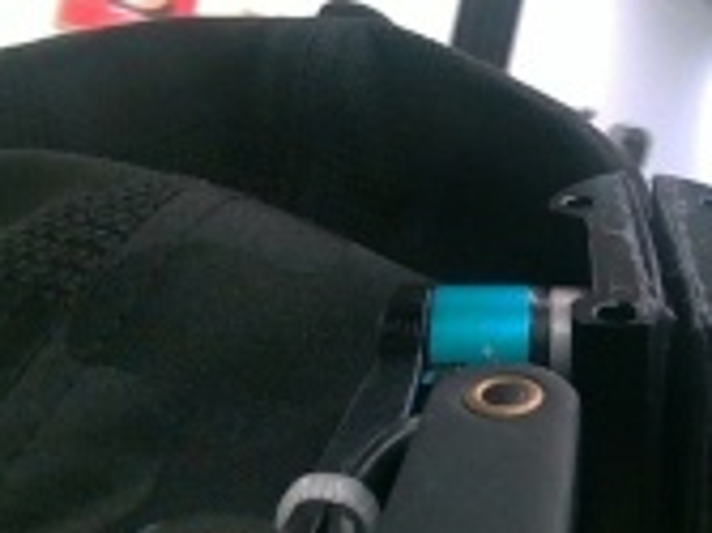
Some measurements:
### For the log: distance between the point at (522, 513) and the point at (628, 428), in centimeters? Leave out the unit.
2.9

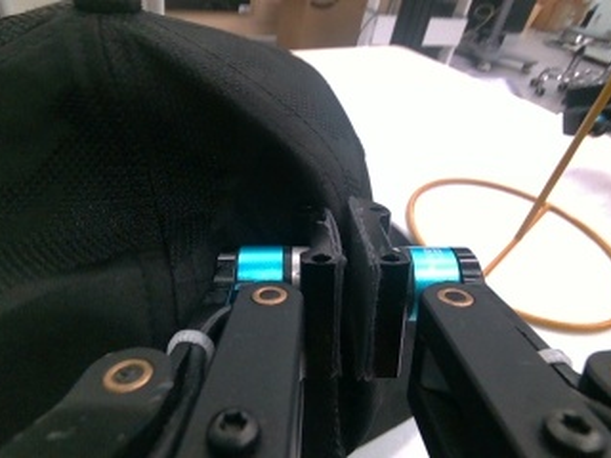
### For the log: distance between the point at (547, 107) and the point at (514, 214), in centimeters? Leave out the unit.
294.4

